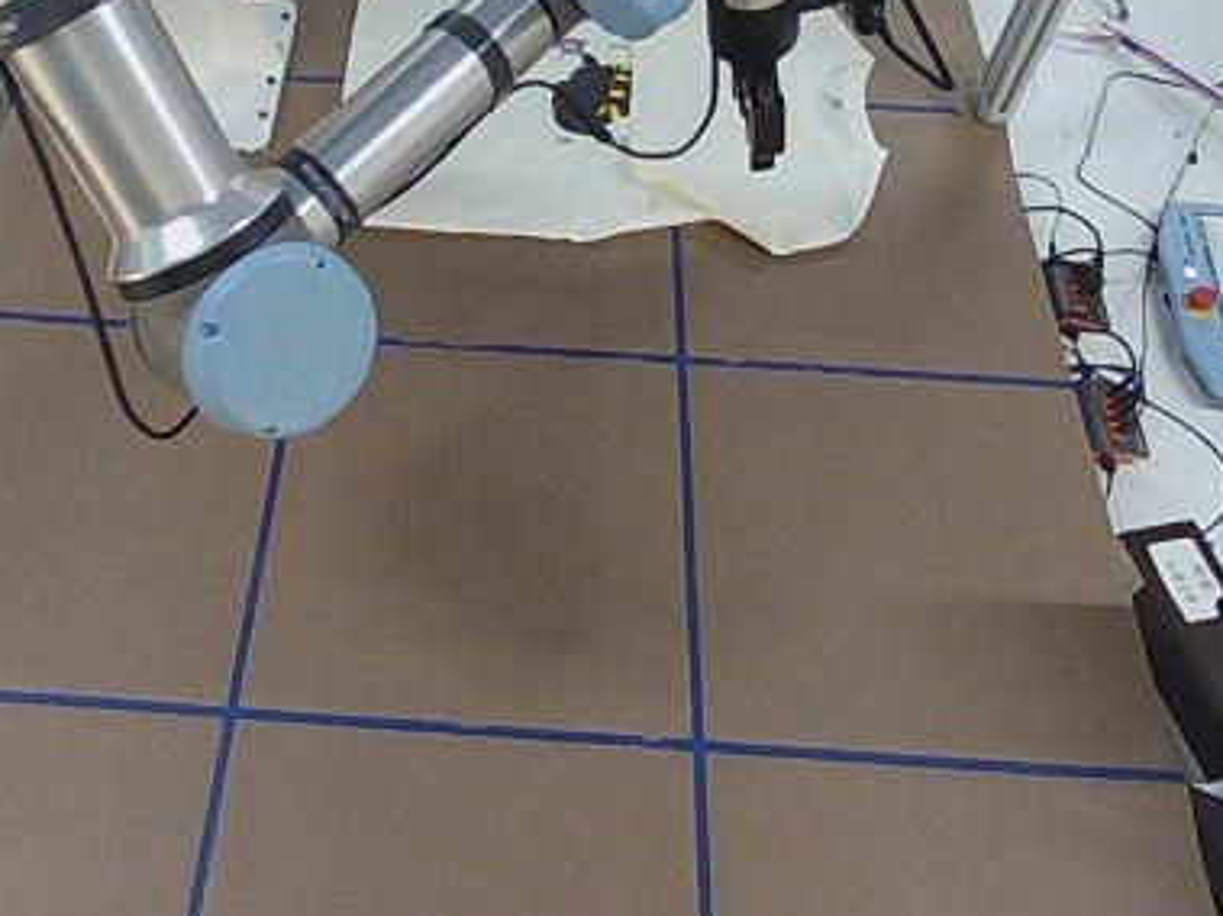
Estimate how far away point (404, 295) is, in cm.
128.8
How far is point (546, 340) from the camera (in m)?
1.255
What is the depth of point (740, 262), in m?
1.315
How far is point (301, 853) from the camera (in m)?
0.957
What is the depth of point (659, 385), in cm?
122.4
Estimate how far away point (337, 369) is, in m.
0.696
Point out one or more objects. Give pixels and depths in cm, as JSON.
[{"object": "reacher grabber stick", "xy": [1221, 95], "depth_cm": 160.6}]
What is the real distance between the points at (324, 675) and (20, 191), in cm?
69.0
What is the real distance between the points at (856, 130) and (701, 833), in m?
0.864
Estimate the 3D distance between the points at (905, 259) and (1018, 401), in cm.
20.7
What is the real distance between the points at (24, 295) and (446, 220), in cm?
46.6
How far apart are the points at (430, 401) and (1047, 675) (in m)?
0.615
